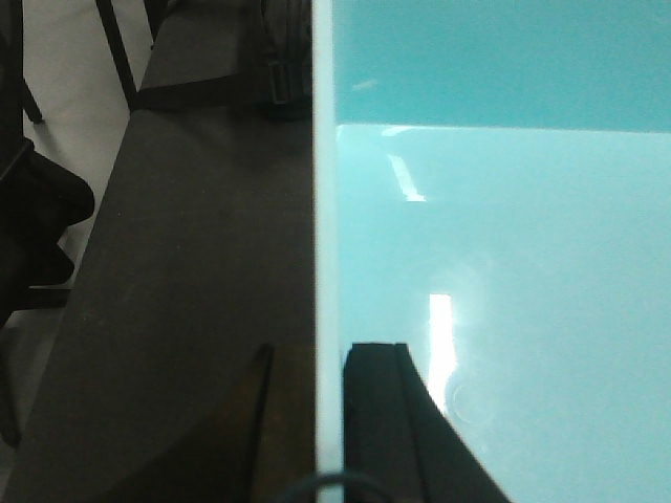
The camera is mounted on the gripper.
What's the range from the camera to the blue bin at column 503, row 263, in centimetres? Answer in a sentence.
In this image, the depth of the blue bin at column 503, row 263 is roughly 19.6 centimetres.
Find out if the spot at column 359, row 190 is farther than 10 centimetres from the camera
yes
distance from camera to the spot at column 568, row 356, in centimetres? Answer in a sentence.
Measured from the camera, the spot at column 568, row 356 is 18.0 centimetres away.
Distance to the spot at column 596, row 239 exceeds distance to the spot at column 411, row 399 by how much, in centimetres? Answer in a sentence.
Along the depth axis, the spot at column 596, row 239 lies beyond the spot at column 411, row 399 by 11.9 centimetres.
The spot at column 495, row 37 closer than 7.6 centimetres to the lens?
no
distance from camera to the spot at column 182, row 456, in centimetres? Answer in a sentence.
The distance from the camera to the spot at column 182, row 456 is 7.2 centimetres.
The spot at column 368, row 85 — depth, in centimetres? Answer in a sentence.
The spot at column 368, row 85 is at a depth of 20.0 centimetres.
